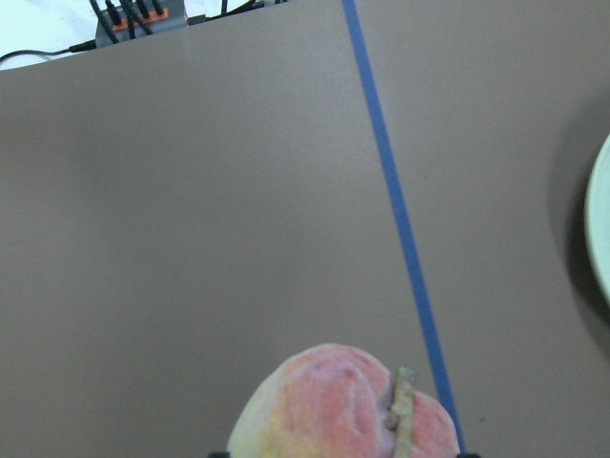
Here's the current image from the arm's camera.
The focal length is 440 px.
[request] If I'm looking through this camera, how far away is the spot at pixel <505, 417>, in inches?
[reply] 11.9
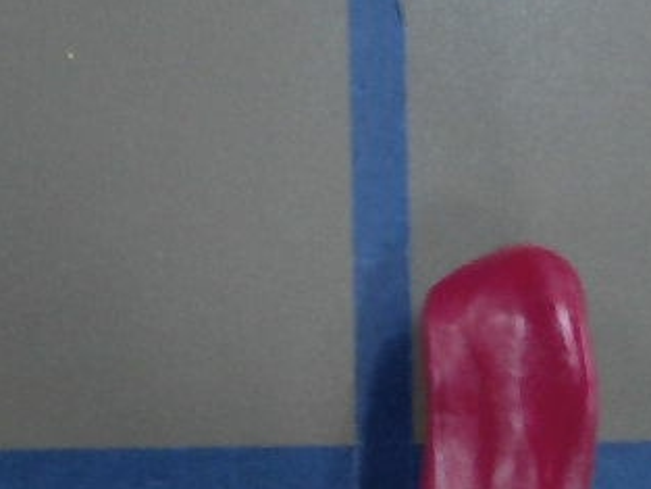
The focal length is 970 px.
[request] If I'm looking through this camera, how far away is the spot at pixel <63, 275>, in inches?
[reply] 6.2
